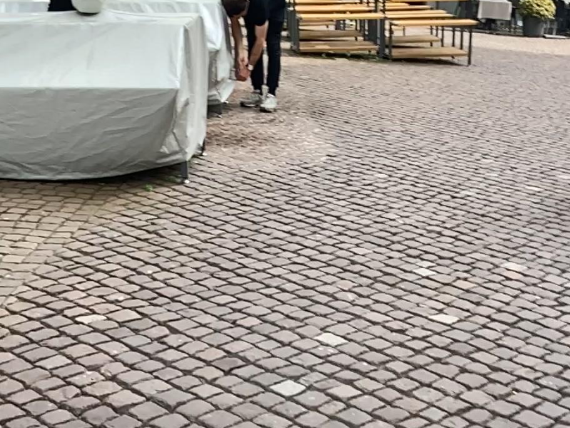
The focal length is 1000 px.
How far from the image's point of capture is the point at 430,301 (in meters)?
4.26

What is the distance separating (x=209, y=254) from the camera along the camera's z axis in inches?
187

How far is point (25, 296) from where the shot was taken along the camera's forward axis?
412 centimetres

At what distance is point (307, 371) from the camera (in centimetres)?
347

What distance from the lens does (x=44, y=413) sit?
3.10m

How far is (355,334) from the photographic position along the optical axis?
12.6 feet

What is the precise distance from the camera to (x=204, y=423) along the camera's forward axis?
3.06 m
